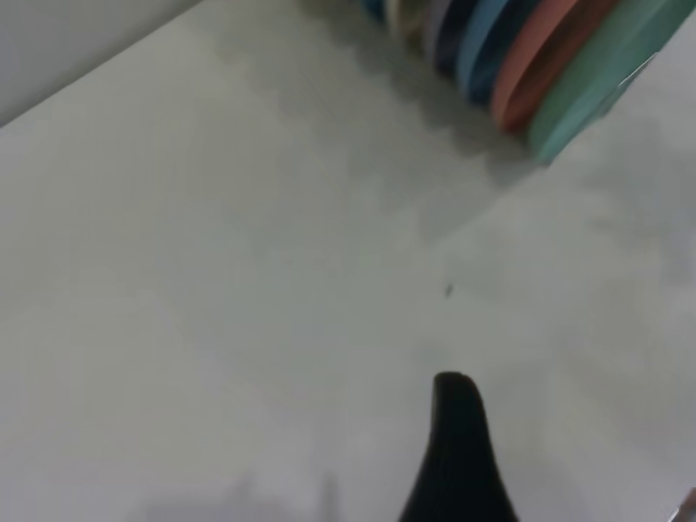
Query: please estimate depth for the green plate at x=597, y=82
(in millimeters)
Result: 453
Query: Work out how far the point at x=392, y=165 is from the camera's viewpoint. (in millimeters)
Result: 562
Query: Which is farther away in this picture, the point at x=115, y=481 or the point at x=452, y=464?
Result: point at x=115, y=481
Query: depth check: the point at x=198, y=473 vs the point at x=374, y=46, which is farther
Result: point at x=374, y=46
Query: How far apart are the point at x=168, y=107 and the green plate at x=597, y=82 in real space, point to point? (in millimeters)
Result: 330
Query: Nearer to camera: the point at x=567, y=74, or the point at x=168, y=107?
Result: point at x=567, y=74
